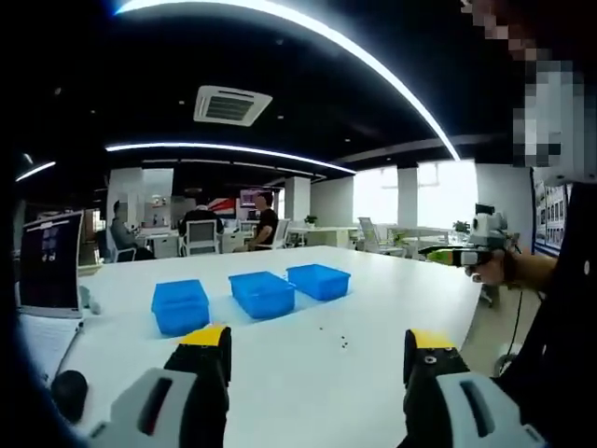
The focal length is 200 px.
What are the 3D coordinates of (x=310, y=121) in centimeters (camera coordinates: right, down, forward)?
(-4.1, -195.1, 279.7)

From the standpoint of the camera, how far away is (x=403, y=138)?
3.199 m

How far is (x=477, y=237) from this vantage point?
28.6 centimetres

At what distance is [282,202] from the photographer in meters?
5.245

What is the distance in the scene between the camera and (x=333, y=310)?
0.427 m

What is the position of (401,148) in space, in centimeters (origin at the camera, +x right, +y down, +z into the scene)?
(187.5, -194.9, 352.7)

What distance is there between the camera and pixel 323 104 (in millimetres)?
2270

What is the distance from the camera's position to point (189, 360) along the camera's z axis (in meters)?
0.064

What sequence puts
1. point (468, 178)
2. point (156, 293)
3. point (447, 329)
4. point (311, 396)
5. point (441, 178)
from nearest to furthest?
point (311, 396), point (447, 329), point (156, 293), point (468, 178), point (441, 178)

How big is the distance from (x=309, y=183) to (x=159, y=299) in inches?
209.43

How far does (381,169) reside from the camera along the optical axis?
4832 millimetres

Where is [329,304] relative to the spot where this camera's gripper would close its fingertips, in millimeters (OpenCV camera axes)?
(44, 103, 335)

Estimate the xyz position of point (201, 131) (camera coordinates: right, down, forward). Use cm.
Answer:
(-192.3, -189.7, 260.0)

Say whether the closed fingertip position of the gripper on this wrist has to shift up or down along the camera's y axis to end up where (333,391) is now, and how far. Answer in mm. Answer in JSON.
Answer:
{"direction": "down", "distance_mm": 132}

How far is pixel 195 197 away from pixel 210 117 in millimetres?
2847

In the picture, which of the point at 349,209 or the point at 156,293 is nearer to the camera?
the point at 156,293

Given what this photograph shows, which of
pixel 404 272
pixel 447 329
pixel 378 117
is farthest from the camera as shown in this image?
pixel 378 117

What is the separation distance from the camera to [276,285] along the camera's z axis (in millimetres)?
499

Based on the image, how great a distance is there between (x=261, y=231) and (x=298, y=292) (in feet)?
6.349

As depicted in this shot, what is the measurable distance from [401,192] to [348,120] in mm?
2640

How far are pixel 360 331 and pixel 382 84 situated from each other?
2611 millimetres

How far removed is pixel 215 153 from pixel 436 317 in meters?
4.883

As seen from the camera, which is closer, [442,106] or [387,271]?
[387,271]

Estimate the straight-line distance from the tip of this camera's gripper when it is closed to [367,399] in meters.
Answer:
0.156

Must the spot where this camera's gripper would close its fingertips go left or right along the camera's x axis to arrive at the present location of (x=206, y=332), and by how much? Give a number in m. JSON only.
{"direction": "left", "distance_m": 0.058}

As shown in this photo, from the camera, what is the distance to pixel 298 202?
511.7 centimetres

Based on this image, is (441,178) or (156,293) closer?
(156,293)
